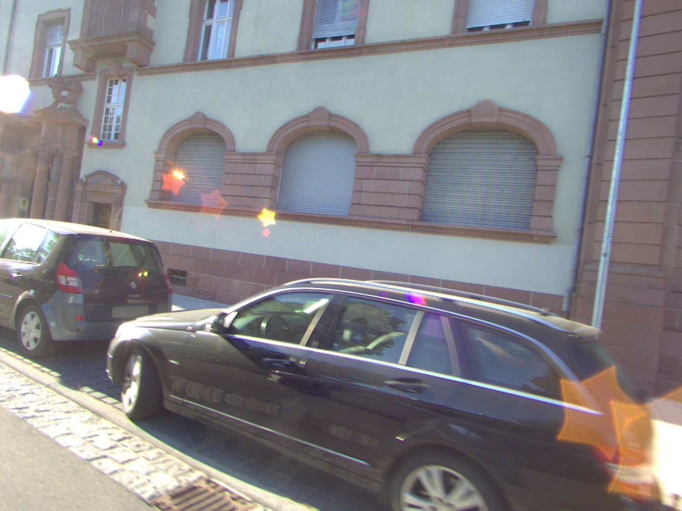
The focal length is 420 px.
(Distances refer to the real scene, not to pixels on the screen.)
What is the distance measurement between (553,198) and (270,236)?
6.63 m

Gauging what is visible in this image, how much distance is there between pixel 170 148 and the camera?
42.6ft

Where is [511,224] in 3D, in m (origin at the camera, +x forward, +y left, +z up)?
(9.27, -3.66, 0.64)

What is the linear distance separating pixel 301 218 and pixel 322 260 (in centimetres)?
119

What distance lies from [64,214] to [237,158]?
23.6 feet

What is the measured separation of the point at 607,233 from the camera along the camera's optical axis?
7.42 meters

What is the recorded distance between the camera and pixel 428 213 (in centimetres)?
996

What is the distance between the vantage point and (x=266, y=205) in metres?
11.2

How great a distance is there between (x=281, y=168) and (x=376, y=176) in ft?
9.66

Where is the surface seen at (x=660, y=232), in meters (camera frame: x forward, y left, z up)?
(7.42, -5.42, 0.37)

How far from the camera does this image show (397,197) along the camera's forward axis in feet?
32.3

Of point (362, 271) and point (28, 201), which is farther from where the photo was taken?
point (28, 201)

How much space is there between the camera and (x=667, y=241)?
24.4ft

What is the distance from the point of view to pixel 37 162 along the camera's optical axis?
51.3ft

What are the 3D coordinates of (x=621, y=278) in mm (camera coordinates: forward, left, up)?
(7549, -4880, -389)

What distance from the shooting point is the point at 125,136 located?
535 inches

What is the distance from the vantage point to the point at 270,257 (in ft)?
36.3

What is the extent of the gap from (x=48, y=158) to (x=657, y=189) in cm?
1723

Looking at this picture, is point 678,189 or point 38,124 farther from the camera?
point 38,124

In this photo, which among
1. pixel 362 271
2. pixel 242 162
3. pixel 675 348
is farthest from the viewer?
pixel 242 162

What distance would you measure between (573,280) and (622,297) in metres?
0.93

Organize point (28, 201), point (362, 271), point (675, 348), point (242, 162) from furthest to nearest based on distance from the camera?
point (28, 201) > point (242, 162) > point (362, 271) > point (675, 348)

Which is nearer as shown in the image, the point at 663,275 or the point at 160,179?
the point at 663,275
